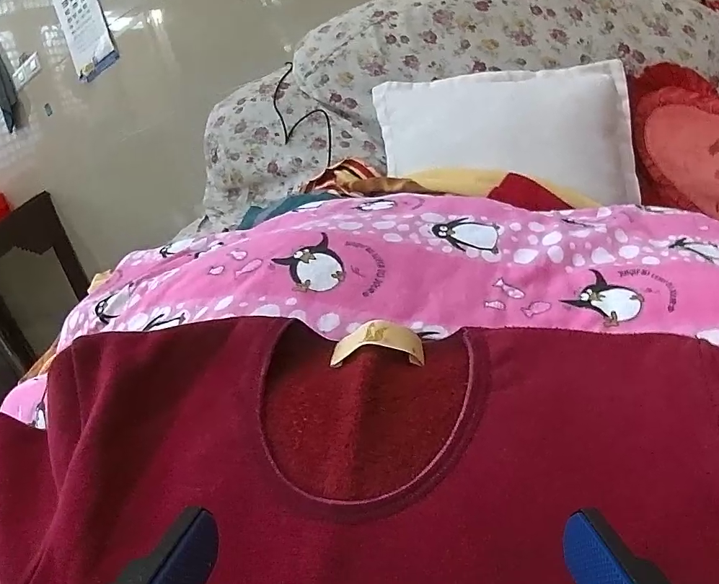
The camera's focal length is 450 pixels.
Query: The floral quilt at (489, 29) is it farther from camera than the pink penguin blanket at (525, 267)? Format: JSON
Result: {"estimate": true}
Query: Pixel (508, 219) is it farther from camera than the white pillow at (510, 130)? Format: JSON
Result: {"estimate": false}
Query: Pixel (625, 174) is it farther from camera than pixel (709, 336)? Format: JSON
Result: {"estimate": true}
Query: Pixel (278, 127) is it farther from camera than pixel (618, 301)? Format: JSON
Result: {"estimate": true}
